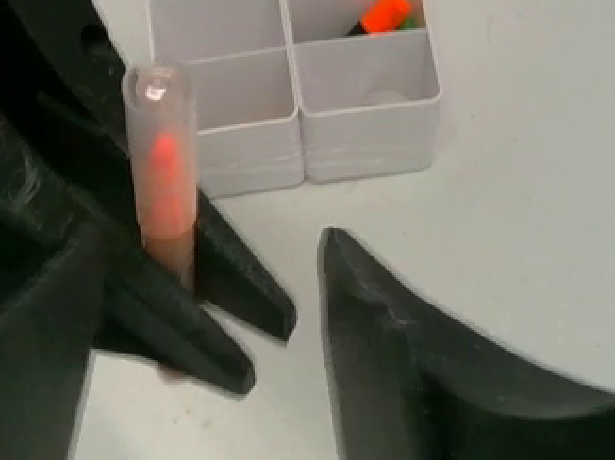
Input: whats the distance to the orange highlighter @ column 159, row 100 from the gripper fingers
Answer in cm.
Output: Approx. 3.6cm
